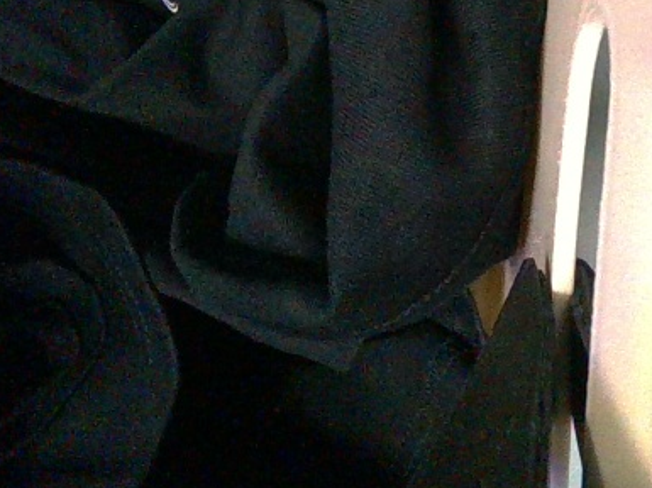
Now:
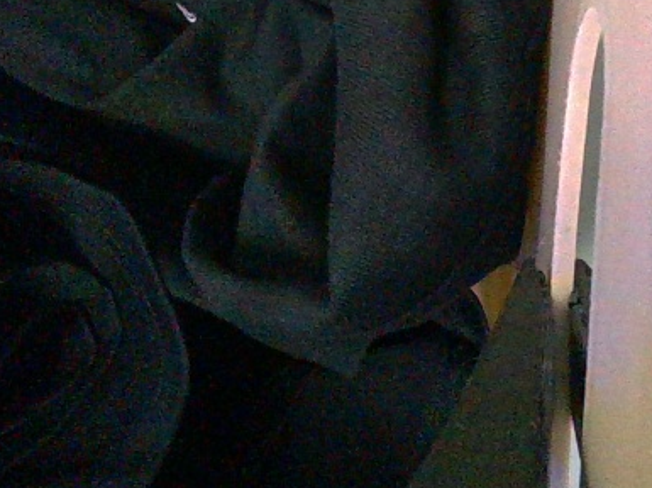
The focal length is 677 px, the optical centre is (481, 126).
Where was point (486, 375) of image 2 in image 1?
on the gripper
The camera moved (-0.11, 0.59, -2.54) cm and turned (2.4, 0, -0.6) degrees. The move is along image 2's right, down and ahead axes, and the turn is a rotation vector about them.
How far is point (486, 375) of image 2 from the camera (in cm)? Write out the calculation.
Match in image 1: it moves with the camera, so can't triangulate
Estimated depth ≈ 7.3 cm
